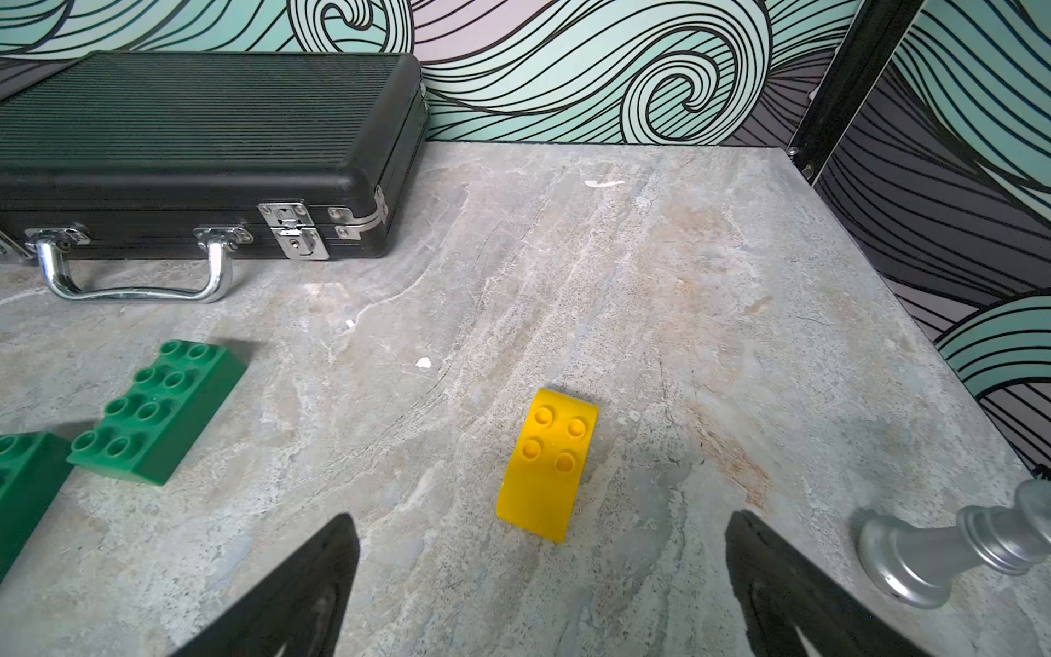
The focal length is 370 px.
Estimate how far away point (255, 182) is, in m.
0.222
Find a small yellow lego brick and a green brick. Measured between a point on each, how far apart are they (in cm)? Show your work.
Small yellow lego brick: at (545, 468), depth ~ 16.6 cm
Green brick: at (140, 441), depth ~ 17.1 cm
Difference across the image ~ 18.8 cm
Depth difference = 17.1 - 16.6 = 0.5 cm
Total distance = sqrt(difference across the image**2 + depth difference**2) = sqrt(18.8**2 + 0.5**2) = 18.8 cm
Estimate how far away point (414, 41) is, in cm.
36.0
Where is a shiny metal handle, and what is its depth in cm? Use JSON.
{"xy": [220, 240], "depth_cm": 23.7}
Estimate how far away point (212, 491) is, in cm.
17.5
